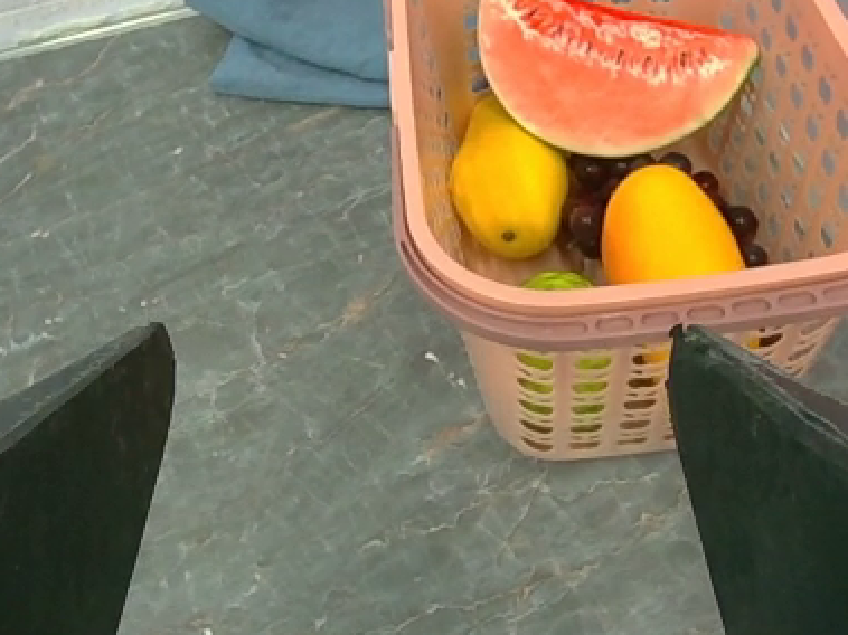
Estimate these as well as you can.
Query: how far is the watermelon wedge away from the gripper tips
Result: 346 mm
